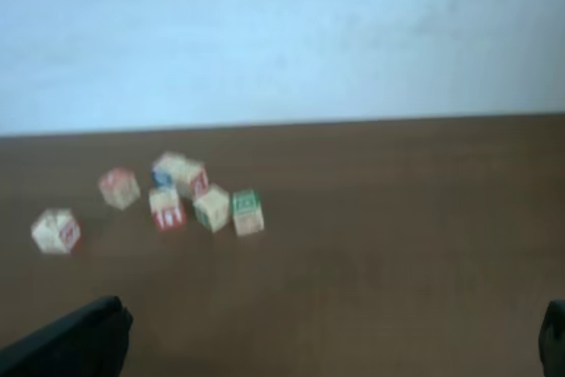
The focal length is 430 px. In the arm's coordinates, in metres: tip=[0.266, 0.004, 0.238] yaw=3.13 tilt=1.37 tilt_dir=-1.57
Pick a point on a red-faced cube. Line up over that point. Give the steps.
Red-faced cube: pixel (166, 205)
Going straight down, the gripper lands: below the image
Offset right in the image ~ -0.195 m
Offset up in the image ~ 0.295 m
Image right, in the arm's axes = (cos(yaw), sin(yaw)) = (cos(3.13), sin(3.13)) = (-1.000, 0.012)
Image up, in the arm's axes = (-sin(yaw), cos(yaw)) = (-0.012, -1.000)
Move = offset right * image right + offset up * image up = -0.195 * (-1.000, 0.012) + 0.295 * (-0.012, -1.000) = (0.191, -0.297) m
Goal = tip + move = (0.266, 0.004) + (0.191, -0.297) = (0.457, -0.293) m
Distance to move = sqrt(0.191**2 + (-0.297)**2) = 0.353 m
Lined up to begin with (within 0.02 m)? 0.353 >= 0.02, so no
